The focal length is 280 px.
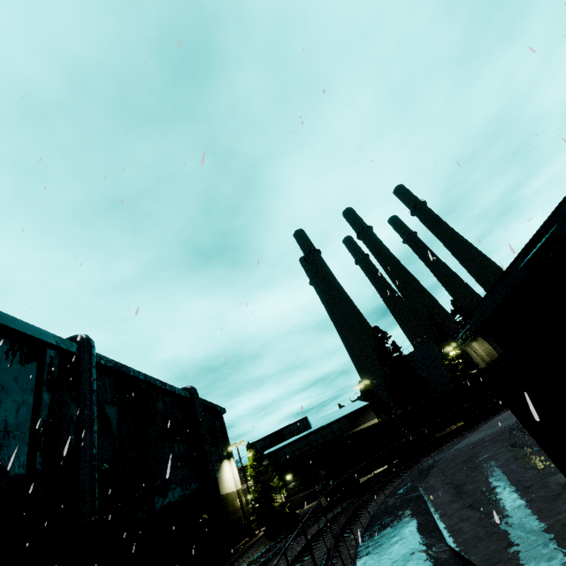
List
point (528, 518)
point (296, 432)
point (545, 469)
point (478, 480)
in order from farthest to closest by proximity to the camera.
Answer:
point (296, 432) → point (478, 480) → point (545, 469) → point (528, 518)

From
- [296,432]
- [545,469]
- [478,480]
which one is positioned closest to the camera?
[545,469]

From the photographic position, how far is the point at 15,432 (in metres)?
14.4

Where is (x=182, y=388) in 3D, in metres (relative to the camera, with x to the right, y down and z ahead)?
(-12.10, 12.74, 34.12)

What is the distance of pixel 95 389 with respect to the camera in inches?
713

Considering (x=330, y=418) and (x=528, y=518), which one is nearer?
(x=528, y=518)

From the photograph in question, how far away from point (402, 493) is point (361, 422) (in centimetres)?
2643

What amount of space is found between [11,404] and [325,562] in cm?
1674

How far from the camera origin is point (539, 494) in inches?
295

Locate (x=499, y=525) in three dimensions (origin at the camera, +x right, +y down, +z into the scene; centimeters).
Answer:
(529, 594, 692)

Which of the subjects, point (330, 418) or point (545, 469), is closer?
point (545, 469)

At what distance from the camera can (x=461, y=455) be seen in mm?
18281

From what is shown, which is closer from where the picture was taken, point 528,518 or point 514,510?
point 528,518

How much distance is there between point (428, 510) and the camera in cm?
1209

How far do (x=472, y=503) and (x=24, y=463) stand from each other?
19.8 metres

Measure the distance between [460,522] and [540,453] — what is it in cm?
530

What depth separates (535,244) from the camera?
10.6ft

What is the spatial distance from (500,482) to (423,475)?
11.6m

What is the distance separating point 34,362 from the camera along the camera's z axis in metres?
17.2

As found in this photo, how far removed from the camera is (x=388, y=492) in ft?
62.5

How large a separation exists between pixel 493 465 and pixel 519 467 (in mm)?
2288

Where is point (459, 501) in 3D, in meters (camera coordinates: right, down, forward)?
(6.19, 7.67, 9.92)

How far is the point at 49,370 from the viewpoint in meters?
17.2
